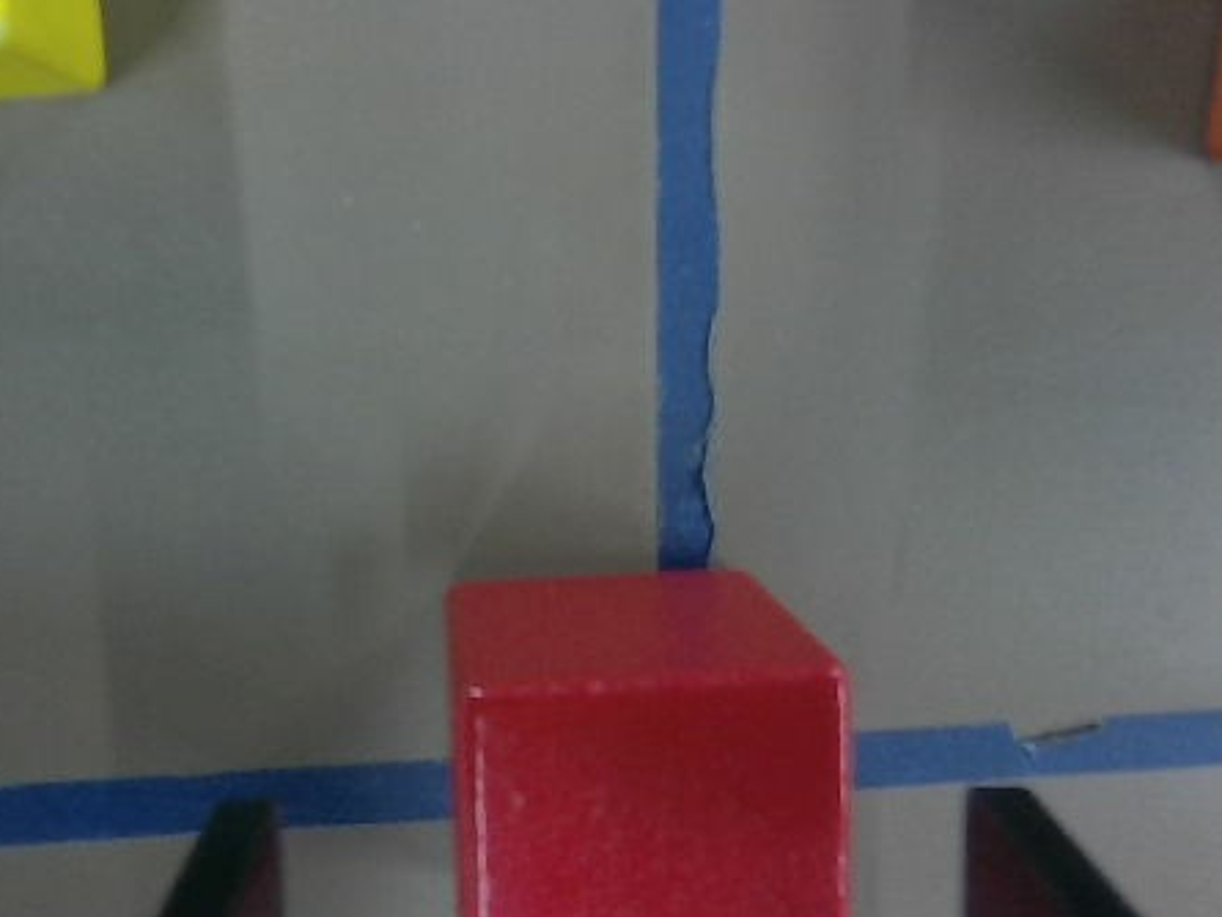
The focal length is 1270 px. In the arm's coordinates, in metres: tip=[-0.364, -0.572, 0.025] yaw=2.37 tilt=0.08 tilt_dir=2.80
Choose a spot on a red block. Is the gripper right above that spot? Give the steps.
Red block: at (646, 800)
Spot straight below the gripper: (614, 834)
Error right in the image ≈ 0.004 m
Error up in the image ≈ 0.006 m
Image right, in the arm's axes = (cos(yaw), sin(yaw)) = (cos(2.37), sin(2.37)) = (-0.717, 0.697)
Image up, in the arm's axes = (-sin(yaw), cos(yaw)) = (-0.697, -0.717)
Move = error right * image right + error up * image up = 0.004 * (-0.717, 0.697) + 0.006 * (-0.697, -0.717) = (-0.007, -0.002) m
Goal = tip + move = (-0.364, -0.572) + (-0.007, -0.002) = (-0.371, -0.574) m
Length of the move = sqrt((-0.007)^2 + (-0.002)^2) = 0.007 m
Lined up (within 0.02 m)? 0.007 < 0.02, so yes
